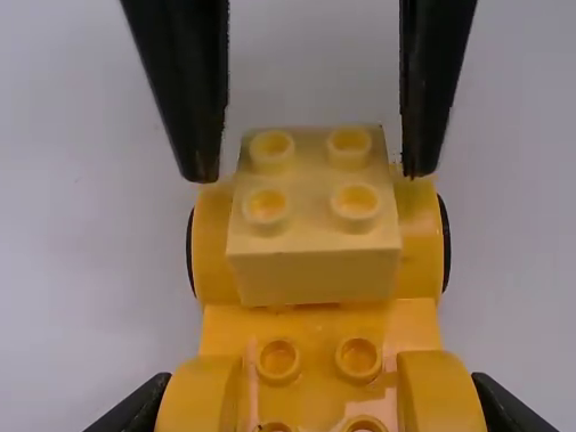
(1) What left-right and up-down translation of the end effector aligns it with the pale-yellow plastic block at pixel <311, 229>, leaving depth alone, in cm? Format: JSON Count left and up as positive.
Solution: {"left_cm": 0.1, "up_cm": 3.7}
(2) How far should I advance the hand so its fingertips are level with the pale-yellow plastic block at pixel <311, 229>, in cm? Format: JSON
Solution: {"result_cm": 0.6}
